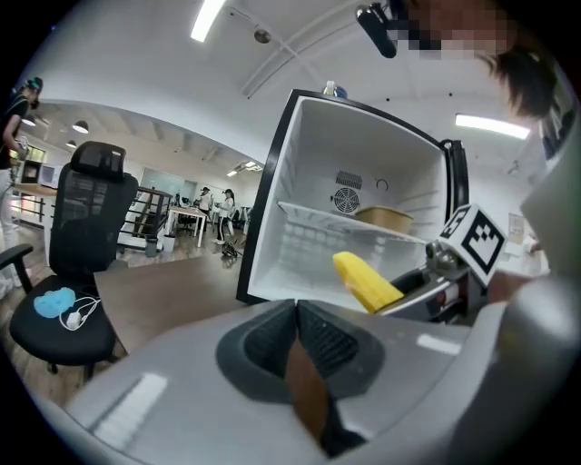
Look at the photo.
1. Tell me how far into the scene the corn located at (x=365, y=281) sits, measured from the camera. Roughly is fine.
Somewhere near 6 inches.
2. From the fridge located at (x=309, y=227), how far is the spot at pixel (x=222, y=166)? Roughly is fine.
Roughly 195 inches.
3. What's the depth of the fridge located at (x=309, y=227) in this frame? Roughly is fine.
Close to 17 inches.
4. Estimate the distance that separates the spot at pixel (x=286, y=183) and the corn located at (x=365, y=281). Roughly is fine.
About 10 inches, straight-line.
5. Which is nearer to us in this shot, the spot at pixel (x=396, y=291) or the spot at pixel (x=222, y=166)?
Closer: the spot at pixel (x=396, y=291)
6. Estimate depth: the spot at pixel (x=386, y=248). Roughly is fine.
That's 16 inches.
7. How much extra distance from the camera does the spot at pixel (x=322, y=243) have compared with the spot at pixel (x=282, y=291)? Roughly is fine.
7 inches.
